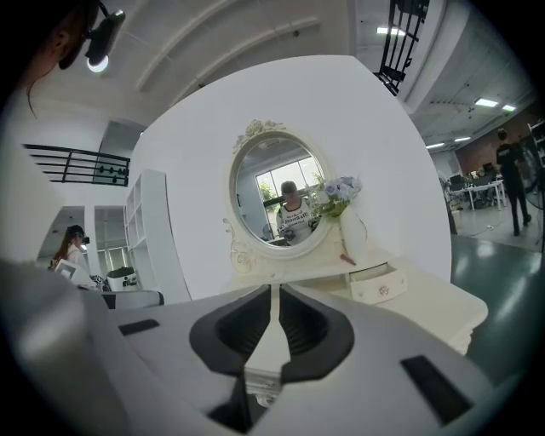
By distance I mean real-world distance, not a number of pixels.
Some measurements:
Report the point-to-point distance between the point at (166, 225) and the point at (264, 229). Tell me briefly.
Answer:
Roughly 103.4 cm.
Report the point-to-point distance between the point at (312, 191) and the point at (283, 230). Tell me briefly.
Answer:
Roughly 22.5 cm.
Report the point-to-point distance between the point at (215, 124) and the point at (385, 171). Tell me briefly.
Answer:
Roughly 105.3 cm.
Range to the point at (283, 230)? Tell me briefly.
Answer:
Roughly 60.2 cm.
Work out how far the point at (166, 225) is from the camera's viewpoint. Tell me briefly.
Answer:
100.1 cm, roughly.
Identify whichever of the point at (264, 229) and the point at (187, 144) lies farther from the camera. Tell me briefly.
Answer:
Looks like the point at (187, 144).
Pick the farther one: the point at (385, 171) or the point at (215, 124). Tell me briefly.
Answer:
Farther: the point at (215, 124)
